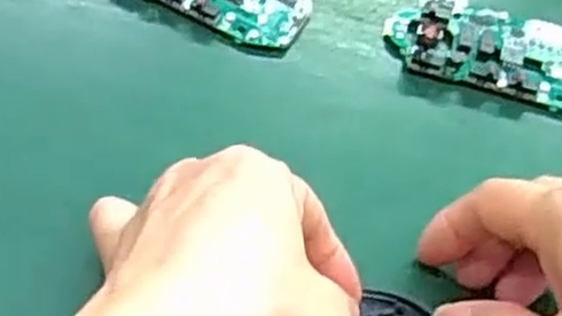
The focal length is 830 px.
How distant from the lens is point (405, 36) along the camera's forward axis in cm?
37.2

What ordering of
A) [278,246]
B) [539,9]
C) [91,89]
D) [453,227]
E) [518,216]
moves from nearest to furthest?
1. [278,246]
2. [518,216]
3. [453,227]
4. [91,89]
5. [539,9]

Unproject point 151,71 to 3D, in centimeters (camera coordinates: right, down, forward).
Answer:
(-5.7, -3.8, 36.3)

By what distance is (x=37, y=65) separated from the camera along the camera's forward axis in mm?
354

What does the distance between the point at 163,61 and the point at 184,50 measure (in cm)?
1.0

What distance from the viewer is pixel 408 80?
374 mm

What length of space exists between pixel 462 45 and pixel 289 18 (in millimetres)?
76

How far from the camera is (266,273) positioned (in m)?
0.217

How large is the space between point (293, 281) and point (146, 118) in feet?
0.499

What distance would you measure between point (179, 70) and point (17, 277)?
0.115 meters

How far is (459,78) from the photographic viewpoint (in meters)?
0.362

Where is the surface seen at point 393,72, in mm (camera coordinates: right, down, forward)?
(50, -38, 375)

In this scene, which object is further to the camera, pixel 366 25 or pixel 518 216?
pixel 366 25

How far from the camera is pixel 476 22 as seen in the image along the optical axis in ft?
1.249

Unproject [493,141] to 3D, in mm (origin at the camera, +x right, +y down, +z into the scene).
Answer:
(91, -7, 364)

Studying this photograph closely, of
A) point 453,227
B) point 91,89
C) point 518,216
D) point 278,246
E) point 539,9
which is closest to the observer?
point 278,246

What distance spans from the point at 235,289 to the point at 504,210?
0.105 m

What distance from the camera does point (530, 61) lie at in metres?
0.373

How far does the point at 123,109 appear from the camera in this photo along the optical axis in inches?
13.91

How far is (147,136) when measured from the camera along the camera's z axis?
0.348 m

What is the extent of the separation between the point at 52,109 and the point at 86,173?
0.113 ft

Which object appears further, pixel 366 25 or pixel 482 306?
pixel 366 25

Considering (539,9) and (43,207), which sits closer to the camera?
(43,207)
